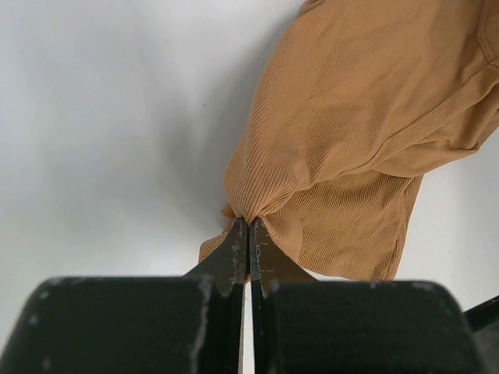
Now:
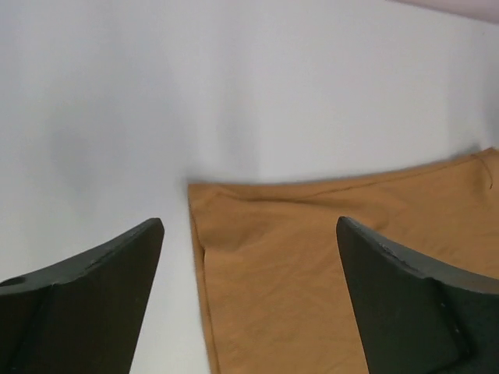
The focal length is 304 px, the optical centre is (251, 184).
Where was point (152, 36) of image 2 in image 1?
out of view
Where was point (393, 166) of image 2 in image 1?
out of view
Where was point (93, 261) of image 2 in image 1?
on the gripper
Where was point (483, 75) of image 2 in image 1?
out of view
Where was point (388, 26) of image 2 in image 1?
out of view
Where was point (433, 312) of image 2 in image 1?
on the gripper
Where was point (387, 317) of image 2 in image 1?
on the gripper
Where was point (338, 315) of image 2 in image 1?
out of view
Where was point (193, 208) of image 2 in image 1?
out of view
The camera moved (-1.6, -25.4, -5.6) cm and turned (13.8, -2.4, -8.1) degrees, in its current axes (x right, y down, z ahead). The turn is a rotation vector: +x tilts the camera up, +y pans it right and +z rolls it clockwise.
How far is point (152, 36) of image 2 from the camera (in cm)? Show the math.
In image 1: out of view, so can't triangulate
Depth by eye ≈ 23.9 cm
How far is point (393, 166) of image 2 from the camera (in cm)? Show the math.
In image 1: out of view, so can't triangulate
Depth by eye ≈ 30.9 cm
